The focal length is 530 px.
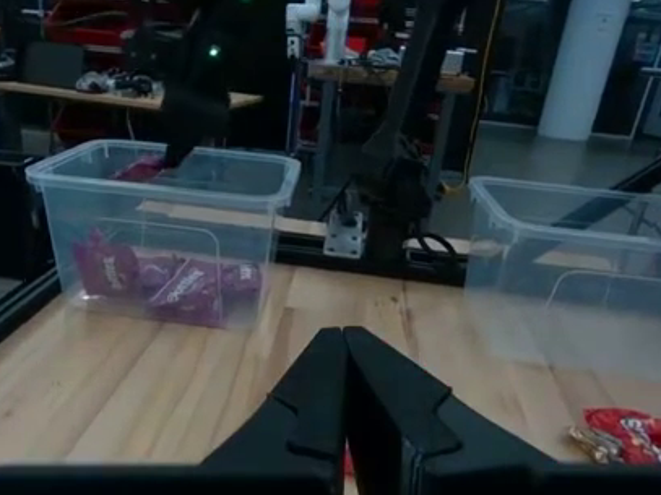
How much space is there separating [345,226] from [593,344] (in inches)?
14.05

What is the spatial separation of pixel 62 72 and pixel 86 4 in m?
1.05

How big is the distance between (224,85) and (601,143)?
17.520 feet

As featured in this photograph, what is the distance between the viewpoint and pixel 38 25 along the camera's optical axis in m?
3.36

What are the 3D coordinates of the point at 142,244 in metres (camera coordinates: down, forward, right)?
(-0.003, 0.504, -0.186)

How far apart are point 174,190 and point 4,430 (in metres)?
0.24

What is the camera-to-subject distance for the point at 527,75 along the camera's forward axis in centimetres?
496.4

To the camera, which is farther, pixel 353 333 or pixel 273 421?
pixel 353 333

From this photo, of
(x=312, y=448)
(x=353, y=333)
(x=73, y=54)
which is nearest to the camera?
(x=312, y=448)

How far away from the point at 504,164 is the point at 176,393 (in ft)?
13.02

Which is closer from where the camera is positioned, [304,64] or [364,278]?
[364,278]

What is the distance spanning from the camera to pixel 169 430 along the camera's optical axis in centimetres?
39.0

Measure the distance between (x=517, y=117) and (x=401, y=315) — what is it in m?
4.98

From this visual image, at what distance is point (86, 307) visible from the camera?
1.755 feet

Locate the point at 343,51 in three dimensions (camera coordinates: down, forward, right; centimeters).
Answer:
(-97.3, 263.9, 5.9)

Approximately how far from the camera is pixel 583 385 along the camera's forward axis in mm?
522

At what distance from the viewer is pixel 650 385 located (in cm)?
53.7

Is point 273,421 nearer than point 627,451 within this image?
Yes

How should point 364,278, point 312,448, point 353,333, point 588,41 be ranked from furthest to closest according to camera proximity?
point 588,41, point 364,278, point 353,333, point 312,448

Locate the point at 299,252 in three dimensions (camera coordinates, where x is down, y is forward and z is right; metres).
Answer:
(0.007, 0.705, -0.043)

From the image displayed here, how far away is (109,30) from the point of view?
3.37 meters

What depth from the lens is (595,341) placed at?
534 mm

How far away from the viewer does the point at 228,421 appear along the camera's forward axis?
40.9 cm
